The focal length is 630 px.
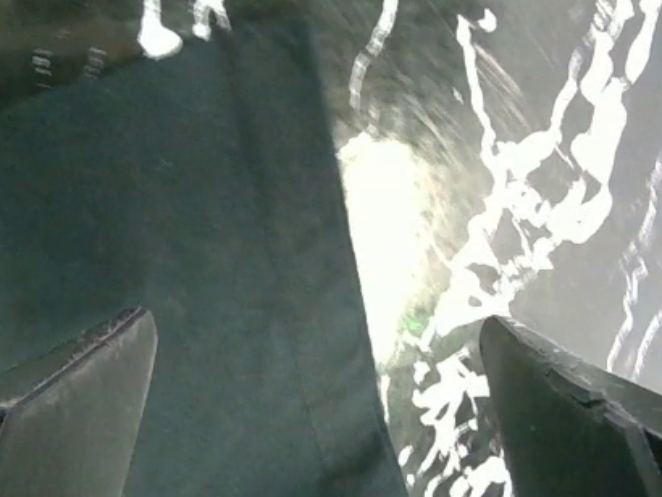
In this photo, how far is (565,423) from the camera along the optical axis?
98 mm

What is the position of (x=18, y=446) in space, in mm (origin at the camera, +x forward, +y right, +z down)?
(83, -42, 26)

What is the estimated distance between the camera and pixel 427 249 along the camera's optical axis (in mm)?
191

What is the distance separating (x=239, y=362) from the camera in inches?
7.04

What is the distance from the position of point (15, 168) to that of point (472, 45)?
4.69 inches

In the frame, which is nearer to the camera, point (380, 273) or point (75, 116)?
point (75, 116)

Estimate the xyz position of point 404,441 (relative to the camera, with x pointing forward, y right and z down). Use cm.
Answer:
(22.0, 2.6, 6.7)

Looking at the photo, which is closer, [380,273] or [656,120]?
[380,273]

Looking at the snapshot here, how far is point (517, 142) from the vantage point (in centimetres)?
19.0

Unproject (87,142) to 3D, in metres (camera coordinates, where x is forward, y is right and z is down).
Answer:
(0.140, -0.055, -0.024)

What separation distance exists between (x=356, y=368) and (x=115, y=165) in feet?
0.32

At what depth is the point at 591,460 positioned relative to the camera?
8.8cm

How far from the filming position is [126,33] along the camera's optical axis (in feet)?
0.44

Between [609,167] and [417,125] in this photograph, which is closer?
[417,125]

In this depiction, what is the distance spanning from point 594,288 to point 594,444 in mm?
154

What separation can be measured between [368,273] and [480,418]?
8.4 cm

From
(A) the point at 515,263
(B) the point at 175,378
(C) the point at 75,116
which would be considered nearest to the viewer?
(C) the point at 75,116

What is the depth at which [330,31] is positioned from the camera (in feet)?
0.50

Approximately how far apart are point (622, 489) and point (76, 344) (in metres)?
0.09

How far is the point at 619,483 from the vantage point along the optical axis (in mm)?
80

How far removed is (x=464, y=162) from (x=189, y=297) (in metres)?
0.09

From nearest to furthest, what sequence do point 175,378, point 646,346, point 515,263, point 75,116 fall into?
1. point 75,116
2. point 175,378
3. point 515,263
4. point 646,346

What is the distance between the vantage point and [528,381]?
11.6 centimetres
